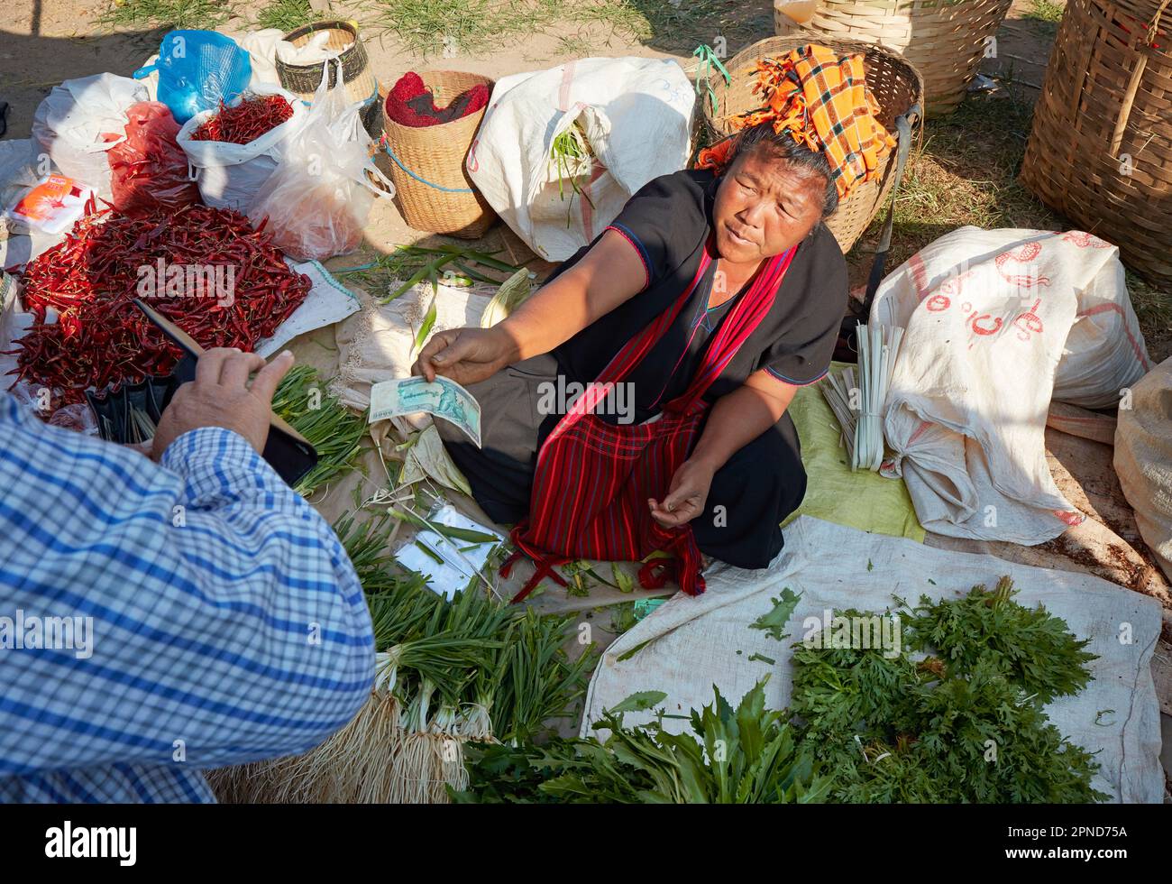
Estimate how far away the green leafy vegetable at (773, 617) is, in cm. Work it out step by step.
Edge pixels: (790, 588), (765, 635)
Actual size ≈ 16.0 cm
Size in pixels = sqrt((790 - 765)^2 + (635 - 588)^2) = 53 px
Focal length ≈ 820 px
Depth = focal length * actual size / size in pixels = 820 * 16.0 / 53 = 247.5 cm
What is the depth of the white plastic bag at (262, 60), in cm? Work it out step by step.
Edge pixels: (260, 29), (259, 83)
Actual size ≈ 28.6 cm
Size in pixels = sqrt((260 - 259)^2 + (83 - 29)^2) = 54 px
Depth = focal length * actual size / size in pixels = 820 * 28.6 / 54 = 434.3 cm
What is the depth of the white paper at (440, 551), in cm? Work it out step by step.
Edge pixels: (477, 522), (426, 585)
Actual size ≈ 25.2 cm
Size in pixels = sqrt((477 - 426)^2 + (585 - 522)^2) = 81 px
Depth = focal length * actual size / size in pixels = 820 * 25.2 / 81 = 255.1 cm
